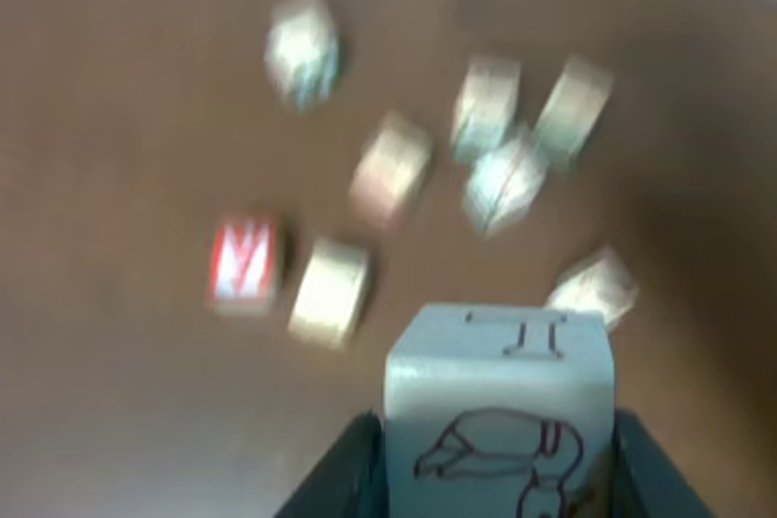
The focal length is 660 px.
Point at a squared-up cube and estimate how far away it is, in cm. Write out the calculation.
Pixel: (498, 392)
Endpoints: (386, 429), (610, 442)
Size in the image = √((610 - 386)² + (442 - 429)²) = 224 px
Real size ≈ 2.9 cm
Depth = focal length · real size / size in the image = 660 · 2.9 / 224 = 8.5 cm
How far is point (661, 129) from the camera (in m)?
0.417
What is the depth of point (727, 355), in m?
0.380
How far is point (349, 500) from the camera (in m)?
0.069
